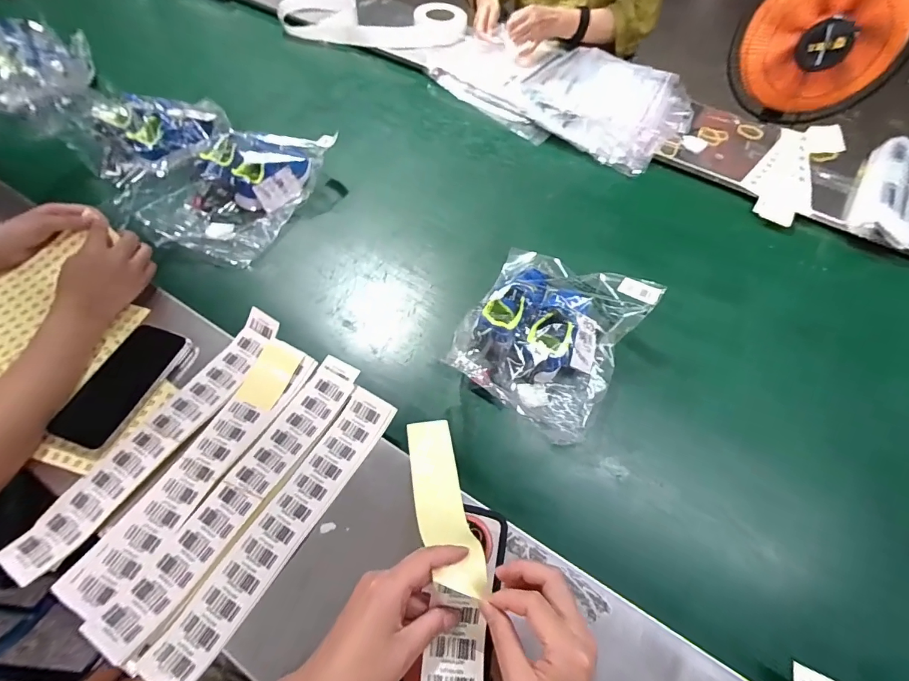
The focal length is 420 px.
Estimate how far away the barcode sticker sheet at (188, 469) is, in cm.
47.2
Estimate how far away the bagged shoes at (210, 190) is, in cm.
70.6
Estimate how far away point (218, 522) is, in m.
0.443
